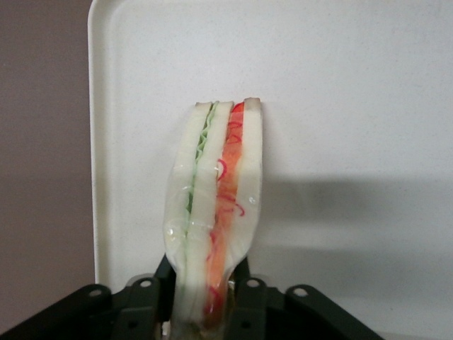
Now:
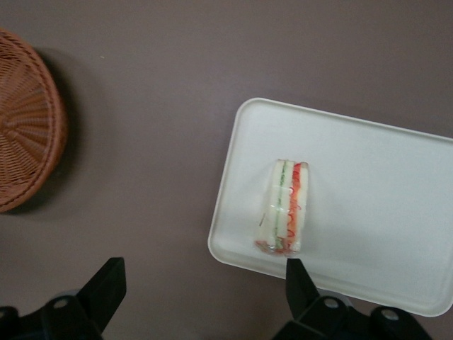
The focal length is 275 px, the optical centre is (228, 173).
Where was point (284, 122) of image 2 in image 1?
[195, 19]
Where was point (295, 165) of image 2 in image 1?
[233, 109]
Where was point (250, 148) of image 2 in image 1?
[137, 93]
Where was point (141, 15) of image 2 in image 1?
out of view
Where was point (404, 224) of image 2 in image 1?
out of view
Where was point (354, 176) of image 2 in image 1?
[369, 107]
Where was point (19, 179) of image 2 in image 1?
out of view
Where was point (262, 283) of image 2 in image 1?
out of view
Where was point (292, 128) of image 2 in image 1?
[214, 30]
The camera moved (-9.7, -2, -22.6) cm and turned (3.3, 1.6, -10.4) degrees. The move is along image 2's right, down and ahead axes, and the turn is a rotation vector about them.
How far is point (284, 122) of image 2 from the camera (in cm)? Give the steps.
Match in image 1: (195, 19)
Lens distortion: small
With the camera's turn undone = (195, 19) rotated by (-3.3, -1.6, 10.4) degrees = (215, 35)
Disparity in y = 35 - 122 = -87 px
Pixels from centre = 35 - 173 = -138 px
Depth = (focal length * move down - pixels from centre * move ahead) / disparity = (275 * (-2) - (-138) * (-22.6)) / (-87) = (-550 - 3118.8) / (-87) = -3668.8 / (-87) = 42.2 cm
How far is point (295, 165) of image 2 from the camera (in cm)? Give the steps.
Match in image 1: (233, 109)
Lens distortion: small
With the camera's turn undone = (233, 109) rotated by (-3.3, -1.6, 10.4) degrees = (235, 127)
Disparity in x = 235 - 295 = -60 px
Pixels from centre = 235 - 228 = 7 px
Depth = (focal length * move right - pixels from centre * move ahead) / disparity = (275 * (-9.7) - 7 * (-22.6)) / (-60) = (-2667.5 - (-158.2)) / (-60) = -2509.3 / (-60) = 41.8 cm
